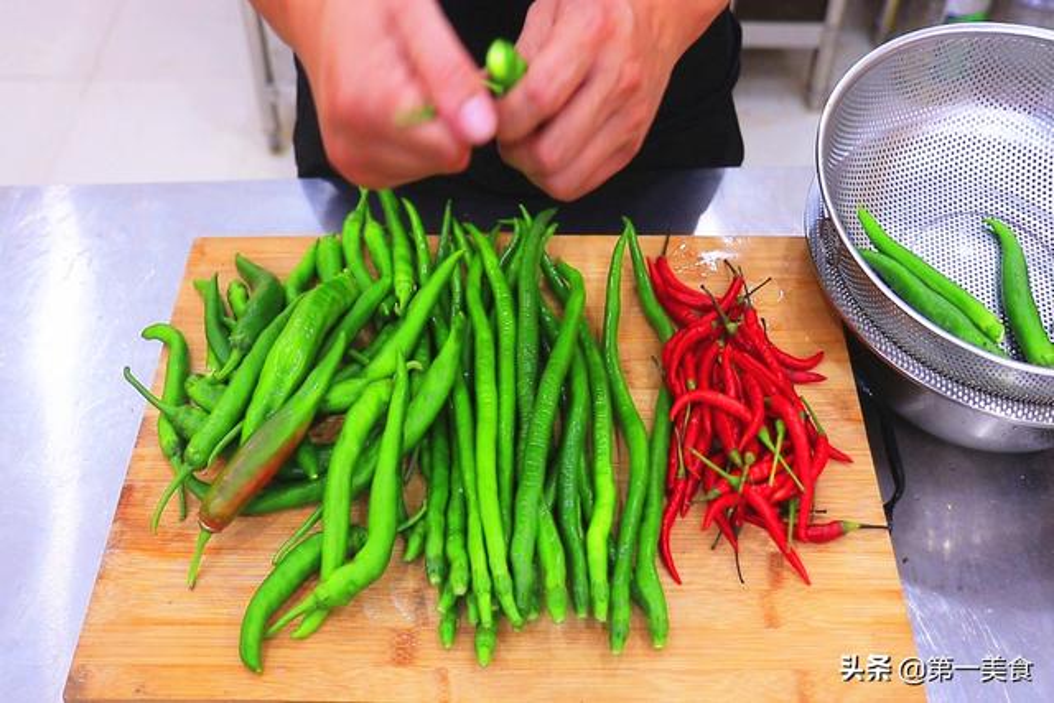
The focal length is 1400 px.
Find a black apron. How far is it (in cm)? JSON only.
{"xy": [662, 148], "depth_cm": 108.9}
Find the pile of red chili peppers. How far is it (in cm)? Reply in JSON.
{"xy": [738, 422], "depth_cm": 87.8}
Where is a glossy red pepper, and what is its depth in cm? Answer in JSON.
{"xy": [712, 402], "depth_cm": 87.6}
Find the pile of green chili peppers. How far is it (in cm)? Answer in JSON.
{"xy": [422, 417], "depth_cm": 86.1}
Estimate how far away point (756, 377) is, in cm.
89.2
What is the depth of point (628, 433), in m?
0.882
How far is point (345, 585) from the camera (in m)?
0.801
